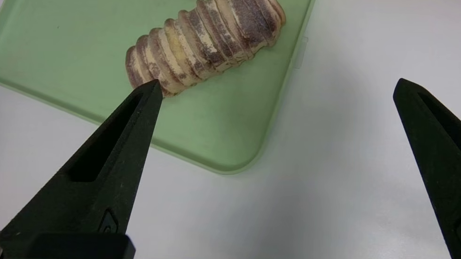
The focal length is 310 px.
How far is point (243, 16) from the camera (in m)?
0.254
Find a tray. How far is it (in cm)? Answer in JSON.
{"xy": [65, 25], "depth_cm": 35.8}
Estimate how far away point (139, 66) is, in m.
0.270
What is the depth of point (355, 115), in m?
0.252
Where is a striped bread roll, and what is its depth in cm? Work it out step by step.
Pixel: (206, 36)
Edge pixels: (129, 79), (277, 1)
Apparent span = sqrt((277 - 129)^2 + (79 - 1)^2) = 167 px
Physical span: about 14.8 cm
Depth = focal length * physical span / apparent span = 310 * 14.8 / 167 = 27.5 cm
